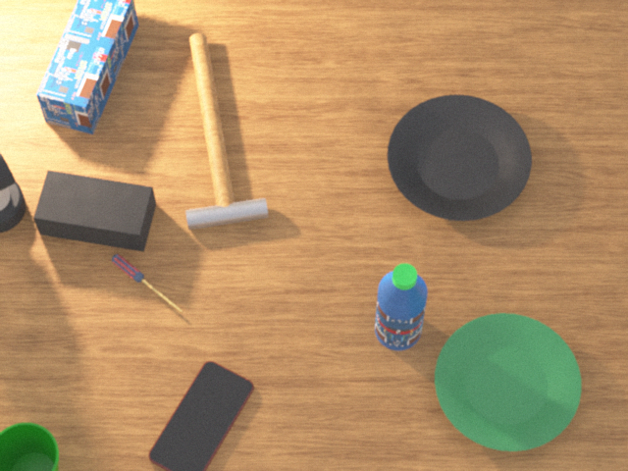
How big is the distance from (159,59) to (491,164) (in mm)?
504

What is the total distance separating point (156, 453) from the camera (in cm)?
185.6

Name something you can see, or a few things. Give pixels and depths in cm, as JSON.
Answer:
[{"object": "plate", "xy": [507, 382], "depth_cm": 190.1}, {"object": "bottle", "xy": [400, 308], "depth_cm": 181.0}]

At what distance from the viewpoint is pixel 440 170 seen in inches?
80.25

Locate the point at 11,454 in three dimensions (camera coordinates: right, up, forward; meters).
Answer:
(-0.380, -0.276, 1.839)

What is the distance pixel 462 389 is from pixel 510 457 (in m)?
0.107

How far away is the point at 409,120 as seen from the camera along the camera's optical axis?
2.055 meters

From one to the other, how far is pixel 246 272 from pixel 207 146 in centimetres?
19.4

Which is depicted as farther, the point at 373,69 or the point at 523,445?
the point at 373,69

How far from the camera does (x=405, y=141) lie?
6.717 feet

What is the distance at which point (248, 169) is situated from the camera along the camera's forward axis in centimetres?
204.5

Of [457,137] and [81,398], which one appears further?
[457,137]

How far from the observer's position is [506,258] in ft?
6.506

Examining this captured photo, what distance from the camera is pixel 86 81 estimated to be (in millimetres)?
2021

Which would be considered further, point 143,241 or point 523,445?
point 143,241

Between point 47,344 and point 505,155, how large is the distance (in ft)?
2.230

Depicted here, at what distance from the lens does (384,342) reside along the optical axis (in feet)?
6.295

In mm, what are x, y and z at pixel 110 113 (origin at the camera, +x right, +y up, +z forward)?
(-290, 174, 2086)
